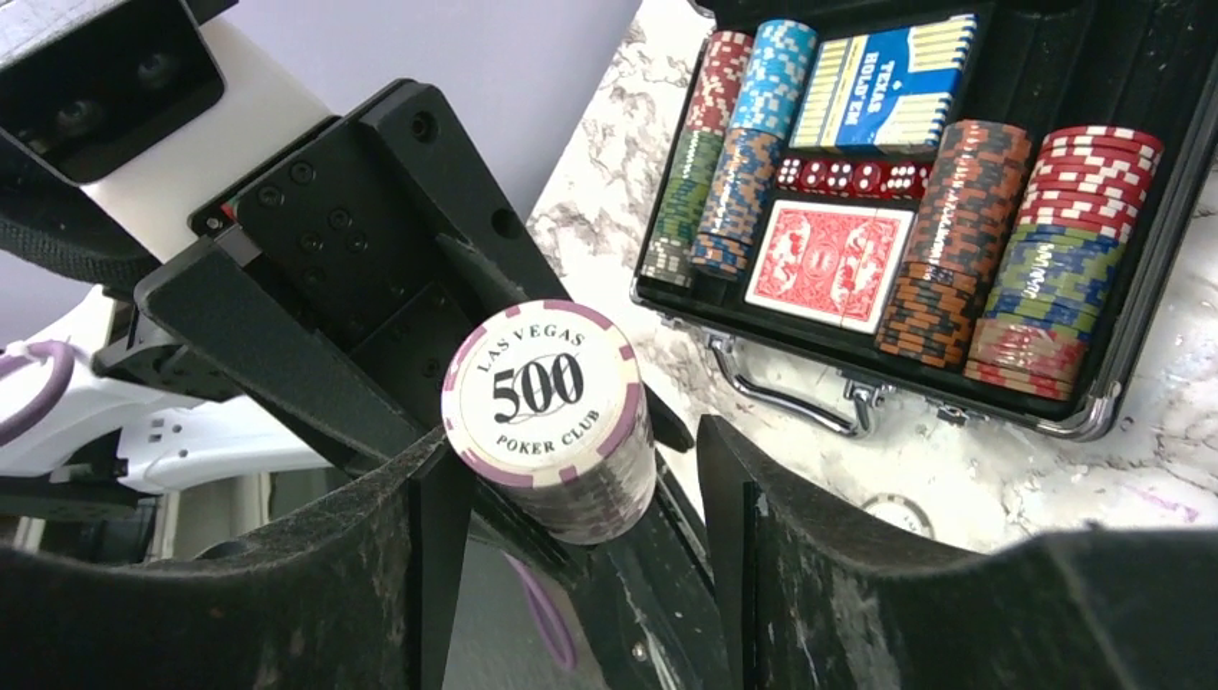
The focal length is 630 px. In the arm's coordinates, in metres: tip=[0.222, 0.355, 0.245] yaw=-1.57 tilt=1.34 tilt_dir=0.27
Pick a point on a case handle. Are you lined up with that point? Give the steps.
Case handle: at (865, 394)
Going straight down, the gripper lands at: (590, 428)
Gap right in the image ≈ -0.032 m (measured in the arm's xy plane; from this camera angle, the point appears right of the landing spot)
Gap up in the image ≈ 0.051 m
Image right, in the arm's axes = (cos(yaw), sin(yaw)) = (cos(-1.57), sin(-1.57)) = (0.001, -1.000)
Image up, in the arm's axes = (-sin(yaw), cos(yaw)) = (1.000, 0.001)
Move = gap right × image right + gap up × image up = -0.032 × (0.001, -1.000) + 0.051 × (1.000, 0.001) = (0.051, 0.032) m
New position = tip + move = (0.222, 0.355) + (0.051, 0.032) = (0.273, 0.387) m
Length of the move = √(0.051² + 0.032²) = 0.060 m
Lined up (within 0.02 m)? 0.060 ≥ 0.02, so no
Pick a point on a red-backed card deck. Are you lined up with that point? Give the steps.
Red-backed card deck: at (830, 250)
Going straight down, the gripper lands at: (590, 428)
Gap right in the image ≈ -0.039 m (measured in the arm's xy plane; from this camera angle, the point appears right of the landing spot)
Gap up in the image ≈ 0.136 m
Image right, in the arm's axes = (cos(yaw), sin(yaw)) = (cos(-1.57), sin(-1.57)) = (0.001, -1.000)
Image up, in the arm's axes = (-sin(yaw), cos(yaw)) = (1.000, 0.001)
Move = gap right × image right + gap up × image up = -0.039 × (0.001, -1.000) + 0.136 × (1.000, 0.001) = (0.136, 0.039) m
New position = tip + move = (0.222, 0.355) + (0.136, 0.039) = (0.358, 0.394) m
Length of the move = √(0.136² + 0.039²) = 0.141 m
Lined up (within 0.02 m)? 0.141 ≥ 0.02, so no
